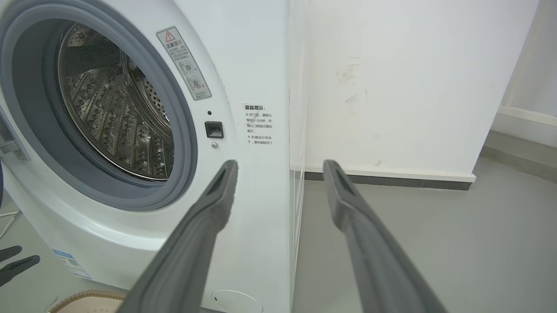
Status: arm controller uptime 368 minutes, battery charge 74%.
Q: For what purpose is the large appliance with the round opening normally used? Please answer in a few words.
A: Washing clothes
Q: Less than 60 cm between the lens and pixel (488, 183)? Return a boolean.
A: False
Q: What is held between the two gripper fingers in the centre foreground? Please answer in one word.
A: Nothing
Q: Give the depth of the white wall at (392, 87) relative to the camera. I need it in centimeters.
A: Measured from the camera, the white wall at (392, 87) is 74.5 cm away.
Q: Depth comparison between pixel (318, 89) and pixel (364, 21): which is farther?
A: For pixel (318, 89) versus pixel (364, 21), the deeper object is pixel (318, 89).
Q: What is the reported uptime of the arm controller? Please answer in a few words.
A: 368 minutes
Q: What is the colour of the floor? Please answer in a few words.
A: Grey
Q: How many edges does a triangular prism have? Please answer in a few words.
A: Nine edges
